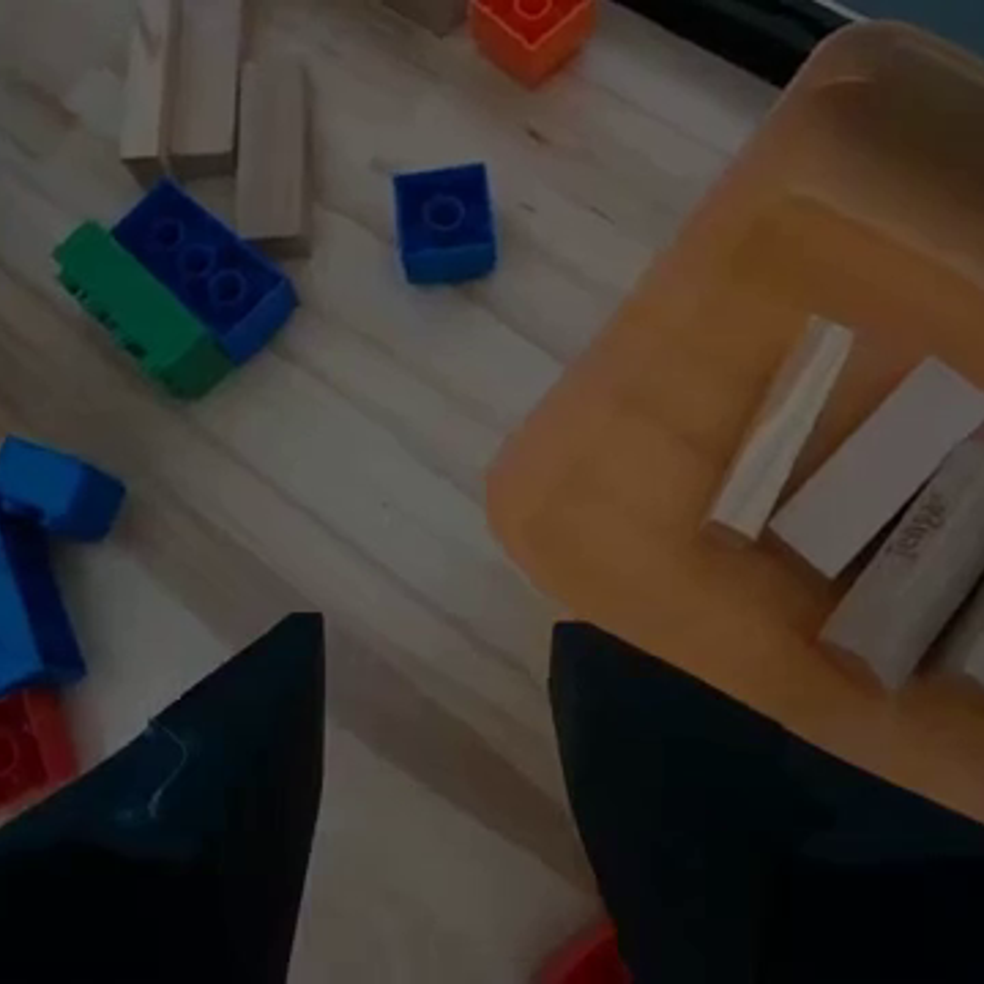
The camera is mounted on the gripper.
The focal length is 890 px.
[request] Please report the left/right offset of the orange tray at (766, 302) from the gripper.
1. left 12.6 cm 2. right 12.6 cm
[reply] 2
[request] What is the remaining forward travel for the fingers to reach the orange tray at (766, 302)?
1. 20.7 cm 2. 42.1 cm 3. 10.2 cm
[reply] 1
